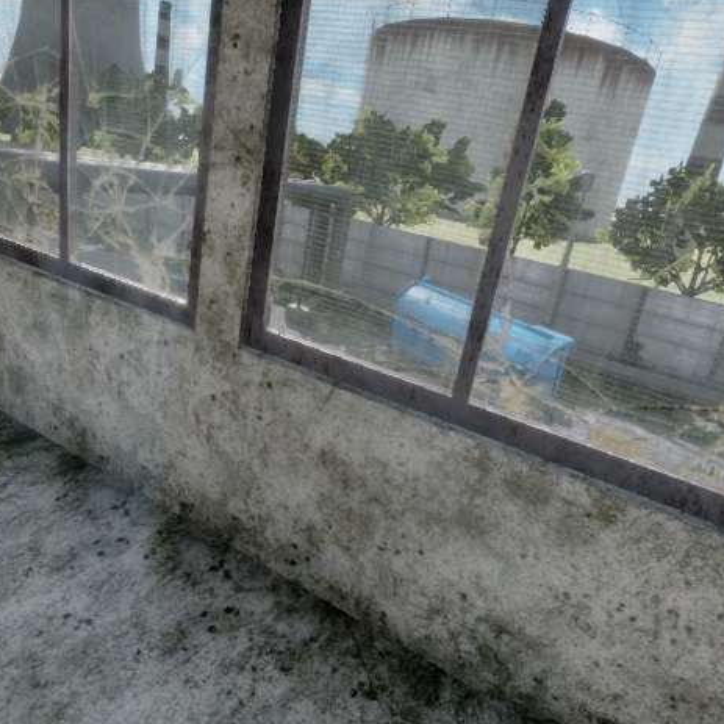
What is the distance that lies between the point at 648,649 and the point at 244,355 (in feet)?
4.72

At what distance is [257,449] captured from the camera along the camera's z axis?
184 centimetres

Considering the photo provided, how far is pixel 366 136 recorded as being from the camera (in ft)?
78.8

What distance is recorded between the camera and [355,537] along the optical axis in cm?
174

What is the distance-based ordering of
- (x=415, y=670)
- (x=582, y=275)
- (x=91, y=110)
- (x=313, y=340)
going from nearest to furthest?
1. (x=415, y=670)
2. (x=313, y=340)
3. (x=582, y=275)
4. (x=91, y=110)

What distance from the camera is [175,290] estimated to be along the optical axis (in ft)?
35.1

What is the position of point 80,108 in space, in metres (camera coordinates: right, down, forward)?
(-17.83, -16.10, 30.22)

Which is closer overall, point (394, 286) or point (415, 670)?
point (415, 670)

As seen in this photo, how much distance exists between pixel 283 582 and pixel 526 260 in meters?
20.2

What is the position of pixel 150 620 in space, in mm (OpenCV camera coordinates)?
(-672, 809, 1691)

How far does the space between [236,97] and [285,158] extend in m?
0.24

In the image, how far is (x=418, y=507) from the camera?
5.24ft

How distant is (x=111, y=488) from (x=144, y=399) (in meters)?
0.45

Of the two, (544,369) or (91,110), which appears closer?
(544,369)

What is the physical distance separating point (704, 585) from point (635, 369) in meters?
17.7

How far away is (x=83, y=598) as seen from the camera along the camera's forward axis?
172 cm

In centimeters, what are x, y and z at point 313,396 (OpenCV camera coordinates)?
(-16, 10, 167)

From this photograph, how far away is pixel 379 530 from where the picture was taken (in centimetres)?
169

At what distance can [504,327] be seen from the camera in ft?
45.4

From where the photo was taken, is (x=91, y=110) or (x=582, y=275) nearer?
(x=582, y=275)

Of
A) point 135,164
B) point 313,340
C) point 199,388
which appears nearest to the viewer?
point 199,388

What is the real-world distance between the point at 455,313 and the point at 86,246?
19.7 m

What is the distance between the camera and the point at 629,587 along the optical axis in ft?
4.48
